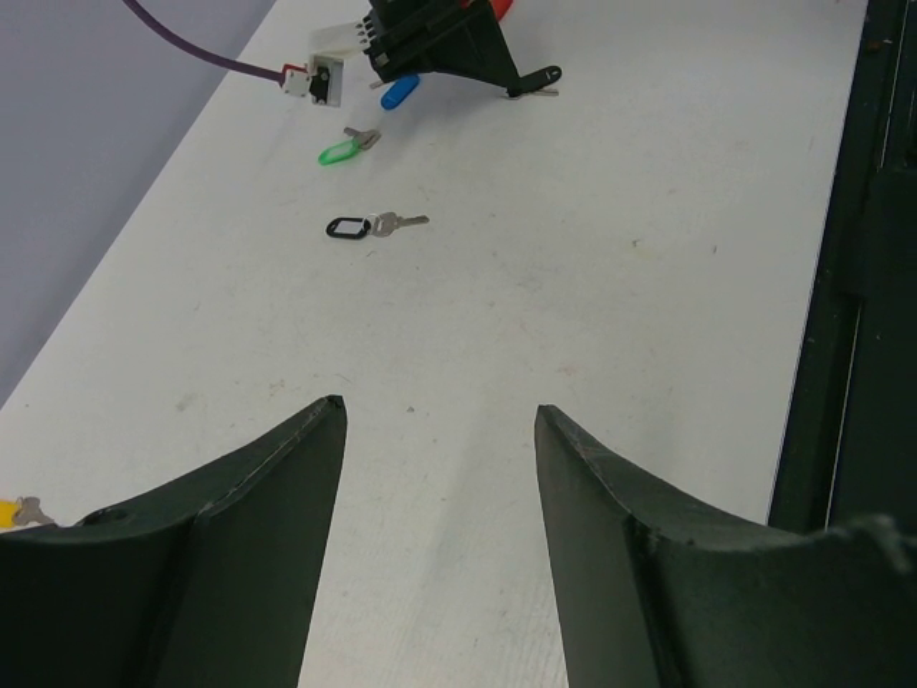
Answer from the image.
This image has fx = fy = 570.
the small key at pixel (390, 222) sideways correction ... Left: 55 mm
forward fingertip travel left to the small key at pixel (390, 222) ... 307 mm
